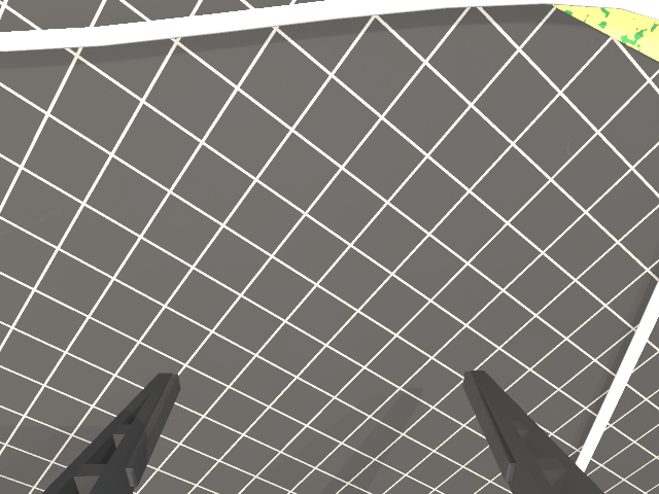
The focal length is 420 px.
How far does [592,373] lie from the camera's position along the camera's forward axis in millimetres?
146

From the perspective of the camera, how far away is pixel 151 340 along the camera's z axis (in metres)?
0.13

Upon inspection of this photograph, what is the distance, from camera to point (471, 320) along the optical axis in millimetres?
133

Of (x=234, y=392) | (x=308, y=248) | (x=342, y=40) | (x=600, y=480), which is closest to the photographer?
(x=342, y=40)

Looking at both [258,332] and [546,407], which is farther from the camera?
[546,407]

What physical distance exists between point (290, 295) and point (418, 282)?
0.04 m

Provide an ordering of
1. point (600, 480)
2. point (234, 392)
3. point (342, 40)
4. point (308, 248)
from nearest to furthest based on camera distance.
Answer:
point (342, 40) < point (308, 248) < point (234, 392) < point (600, 480)

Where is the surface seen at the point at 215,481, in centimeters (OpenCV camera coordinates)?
(-4.3, 8.7, 15.7)

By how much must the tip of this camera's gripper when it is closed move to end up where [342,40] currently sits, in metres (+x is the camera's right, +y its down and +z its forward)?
(0.005, -0.085, -0.024)

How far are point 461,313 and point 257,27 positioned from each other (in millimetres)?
98

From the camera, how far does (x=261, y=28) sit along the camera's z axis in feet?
0.30

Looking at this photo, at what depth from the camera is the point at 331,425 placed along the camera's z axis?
0.15 m

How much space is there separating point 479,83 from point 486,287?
0.06m

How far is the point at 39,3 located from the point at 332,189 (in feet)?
0.25

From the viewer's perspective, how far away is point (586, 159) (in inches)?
4.43

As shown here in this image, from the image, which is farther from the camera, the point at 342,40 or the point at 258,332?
the point at 258,332

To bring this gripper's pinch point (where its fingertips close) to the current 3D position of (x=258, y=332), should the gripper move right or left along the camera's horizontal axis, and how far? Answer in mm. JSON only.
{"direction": "left", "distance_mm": 20}

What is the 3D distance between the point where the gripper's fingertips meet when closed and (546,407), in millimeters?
89

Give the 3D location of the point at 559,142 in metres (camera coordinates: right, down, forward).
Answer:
(0.060, -0.027, 0.110)

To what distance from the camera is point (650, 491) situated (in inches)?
6.99

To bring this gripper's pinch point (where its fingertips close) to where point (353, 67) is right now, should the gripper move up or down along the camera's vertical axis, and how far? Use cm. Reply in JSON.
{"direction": "up", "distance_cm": 8.0}

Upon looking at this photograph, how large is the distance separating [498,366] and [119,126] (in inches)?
5.30

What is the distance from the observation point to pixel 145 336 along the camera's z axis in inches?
5.01

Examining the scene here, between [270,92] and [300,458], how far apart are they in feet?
0.42

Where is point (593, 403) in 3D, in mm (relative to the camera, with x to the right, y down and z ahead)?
(96, 57, 153)

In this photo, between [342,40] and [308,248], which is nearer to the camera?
[342,40]

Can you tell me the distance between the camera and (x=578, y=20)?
0.321 ft
